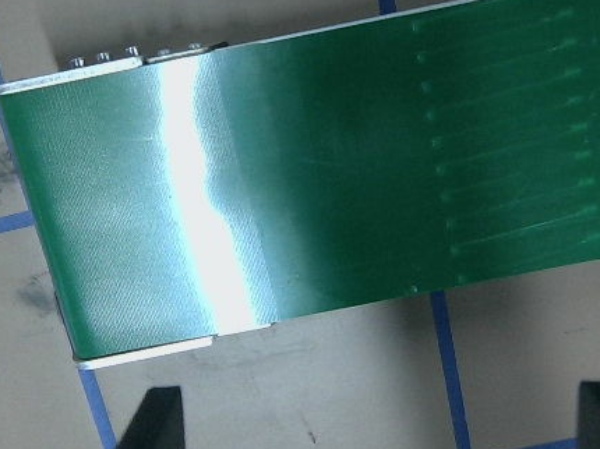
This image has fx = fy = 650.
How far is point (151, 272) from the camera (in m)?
0.35
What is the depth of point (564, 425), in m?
0.45
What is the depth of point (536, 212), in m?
0.35
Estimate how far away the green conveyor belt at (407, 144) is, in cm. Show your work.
Actual size ≈ 14.7 cm
Endpoints: (382, 19), (436, 288)
Size in pixels = sqrt((436 - 382)^2 + (288 - 19)^2) = 274 px
Depth = focal length * actual size / size in pixels = 650 * 14.7 / 274 = 34.9 cm
